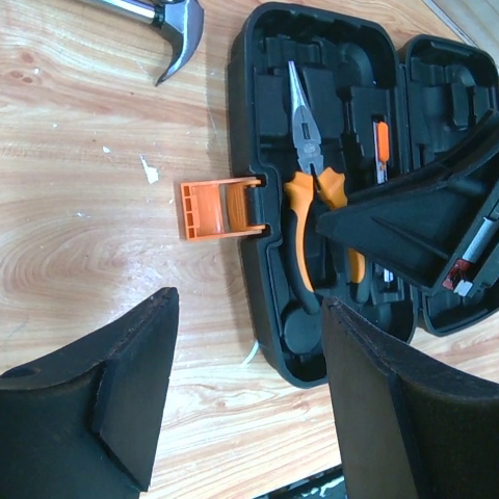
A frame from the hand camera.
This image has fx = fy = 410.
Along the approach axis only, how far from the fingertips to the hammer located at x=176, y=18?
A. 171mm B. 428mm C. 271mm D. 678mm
A
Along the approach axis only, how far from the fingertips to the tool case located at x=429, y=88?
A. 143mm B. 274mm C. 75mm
B
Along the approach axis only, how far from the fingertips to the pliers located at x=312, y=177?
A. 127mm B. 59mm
A
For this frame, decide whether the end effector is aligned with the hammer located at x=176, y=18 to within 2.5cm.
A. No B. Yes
A
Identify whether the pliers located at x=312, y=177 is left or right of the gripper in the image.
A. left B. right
B
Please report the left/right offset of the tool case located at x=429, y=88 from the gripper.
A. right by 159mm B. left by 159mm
A
